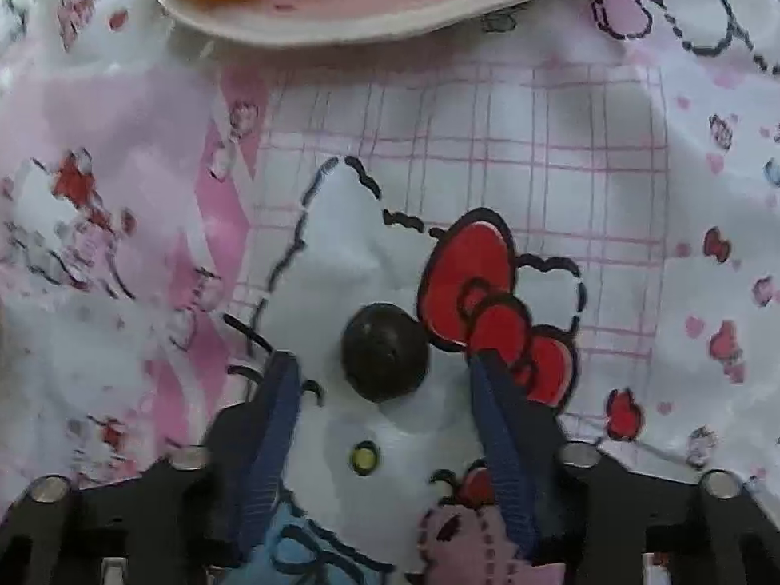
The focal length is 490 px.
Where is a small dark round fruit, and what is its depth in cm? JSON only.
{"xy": [384, 344], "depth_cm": 11.8}
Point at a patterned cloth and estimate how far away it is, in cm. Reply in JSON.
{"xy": [730, 186], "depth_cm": 10.3}
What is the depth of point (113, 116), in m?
0.164
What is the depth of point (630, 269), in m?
0.112
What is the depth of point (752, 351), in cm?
9.7
